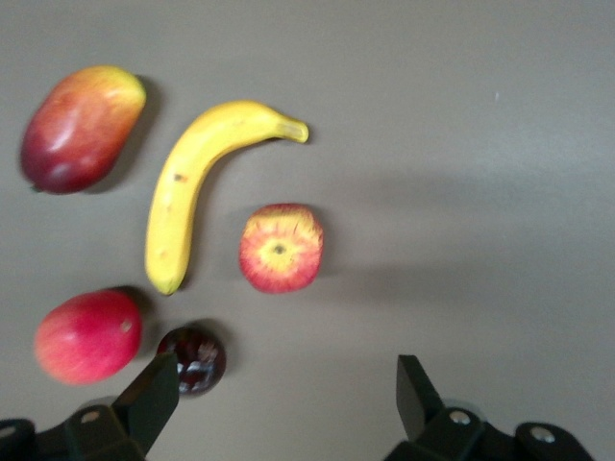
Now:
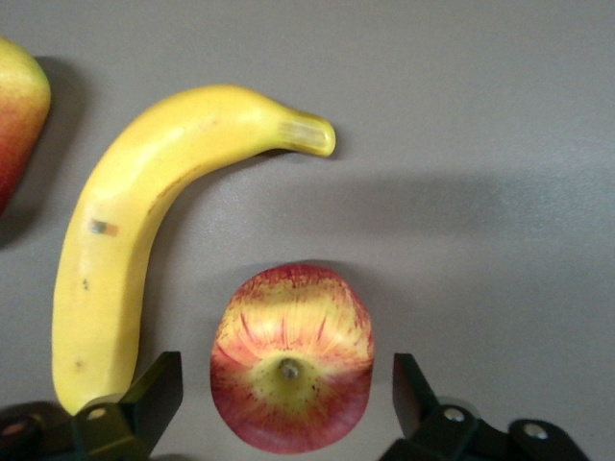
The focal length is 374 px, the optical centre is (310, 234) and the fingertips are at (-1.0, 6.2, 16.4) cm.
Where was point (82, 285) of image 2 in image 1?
[166, 210]
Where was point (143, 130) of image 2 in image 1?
[202, 125]
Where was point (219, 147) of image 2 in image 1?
[243, 136]
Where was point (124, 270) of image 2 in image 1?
[189, 202]
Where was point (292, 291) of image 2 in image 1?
[281, 212]
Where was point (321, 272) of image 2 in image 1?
[297, 206]
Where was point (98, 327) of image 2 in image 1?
[174, 233]
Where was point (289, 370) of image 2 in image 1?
[279, 249]
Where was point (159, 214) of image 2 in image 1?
[207, 172]
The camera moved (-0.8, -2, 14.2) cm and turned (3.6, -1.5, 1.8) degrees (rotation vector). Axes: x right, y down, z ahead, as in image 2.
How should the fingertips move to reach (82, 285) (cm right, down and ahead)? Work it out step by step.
In image 1: (166, 210)
Lens distortion: small
Corrected for the turn = (166, 210) rotated by (-3.6, 1.5, -1.8) degrees = (177, 238)
Disparity in x = 177 − 82 = 95 px
Pixels from centre = 177 − 310 = -133 px
Depth = (focal length × move right − pixels from centre × move ahead) ÷ disparity = (374 × (-0.8) − (-133) × 14.2) ÷ 95 = (-299.2 − (-1888.6)) ÷ 95 = 1589.4 ÷ 95 = 16.7 cm
Right of the camera = (x − centre x) × depth ÷ focal length = (82 − 310) × 16.7 ÷ 374 = -10.2 cm
Down from the camera = (y − centre y) × depth ÷ focal length = (285 − 234) × 16.7 ÷ 374 = 2.3 cm
Offset = (right, down, depth) − fingertips = (-10.2, 2.3, 16.7) − (-1.0, 6.2, 16.4) = (-9.2, -3.9, 0.3) cm
Between the fingers? no
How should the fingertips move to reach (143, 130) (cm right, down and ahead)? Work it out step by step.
In image 1: (202, 125)
Lens distortion: small
Corrected for the turn = (202, 125) rotated by (-3.6, 1.5, -1.8) degrees = (211, 154)
Disparity in x = 211 − 143 = 68 px
Pixels from centre = 211 − 310 = -99 px
Depth = (focal length × move right − pixels from centre × move ahead) ÷ disparity = (374 × (-0.8) − (-99) × 14.2) ÷ 68 = (-299.2 − (-1405.8)) ÷ 68 = 1106.6 ÷ 68 = 16.3 cm
Right of the camera = (x − centre x) × depth ÷ focal length = (143 − 310) × 16.3 ÷ 374 = -7.3 cm
Down from the camera = (y − centre y) × depth ÷ focal length = (130 − 234) × 16.3 ÷ 374 = -4.5 cm
Offset = (right, down, depth) − fingertips = (-7.3, -4.5, 16.3) − (-1.0, 6.2, 16.4) = (-6.3, -10.7, -0.1) cm
Between the fingers? no
